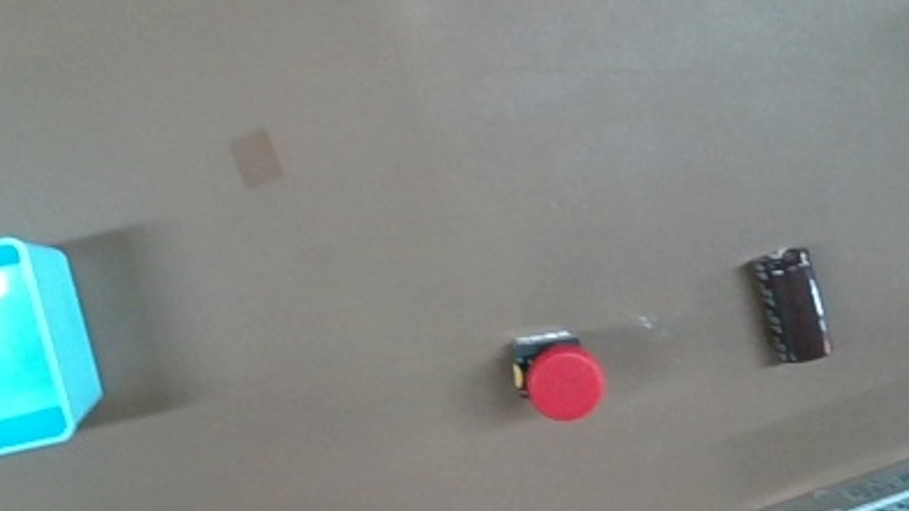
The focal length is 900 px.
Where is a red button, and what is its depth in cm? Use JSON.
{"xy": [565, 378], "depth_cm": 45.5}
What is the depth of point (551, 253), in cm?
52.4
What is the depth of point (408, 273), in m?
0.527
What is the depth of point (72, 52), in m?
0.514
